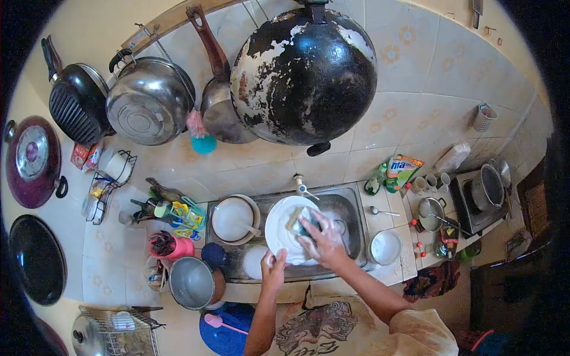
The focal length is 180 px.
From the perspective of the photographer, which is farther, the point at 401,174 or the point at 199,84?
the point at 401,174

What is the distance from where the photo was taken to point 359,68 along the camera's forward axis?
0.224 meters

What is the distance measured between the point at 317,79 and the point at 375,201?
68.7cm

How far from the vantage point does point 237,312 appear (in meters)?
0.878

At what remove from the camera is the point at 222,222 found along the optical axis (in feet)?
2.460

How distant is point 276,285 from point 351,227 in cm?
58.5

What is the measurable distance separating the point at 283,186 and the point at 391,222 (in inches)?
20.30

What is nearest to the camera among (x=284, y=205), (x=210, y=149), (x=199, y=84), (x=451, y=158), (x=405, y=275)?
(x=199, y=84)

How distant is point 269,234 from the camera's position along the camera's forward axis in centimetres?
47.5

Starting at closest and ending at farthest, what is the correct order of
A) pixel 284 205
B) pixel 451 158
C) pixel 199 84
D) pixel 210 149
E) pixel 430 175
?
1. pixel 199 84
2. pixel 210 149
3. pixel 284 205
4. pixel 451 158
5. pixel 430 175

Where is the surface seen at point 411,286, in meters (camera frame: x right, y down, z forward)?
(1.146, 0.942, 1.081)

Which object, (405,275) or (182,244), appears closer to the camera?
(405,275)

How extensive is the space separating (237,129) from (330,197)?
632mm

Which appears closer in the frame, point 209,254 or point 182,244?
point 209,254

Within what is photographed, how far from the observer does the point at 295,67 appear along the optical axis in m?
0.215

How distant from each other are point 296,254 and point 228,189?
0.459 metres

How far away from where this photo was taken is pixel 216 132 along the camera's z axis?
1.238 feet

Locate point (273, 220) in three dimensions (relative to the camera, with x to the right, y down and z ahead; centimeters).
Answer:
(-1.9, 11.1, 48.5)

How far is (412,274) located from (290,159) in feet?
2.359

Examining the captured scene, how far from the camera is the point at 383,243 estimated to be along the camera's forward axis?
0.600 metres

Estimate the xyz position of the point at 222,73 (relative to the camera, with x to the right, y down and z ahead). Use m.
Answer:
(-0.107, -0.197, 0.286)

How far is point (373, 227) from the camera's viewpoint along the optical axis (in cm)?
69.8

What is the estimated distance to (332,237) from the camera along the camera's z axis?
45.2 centimetres
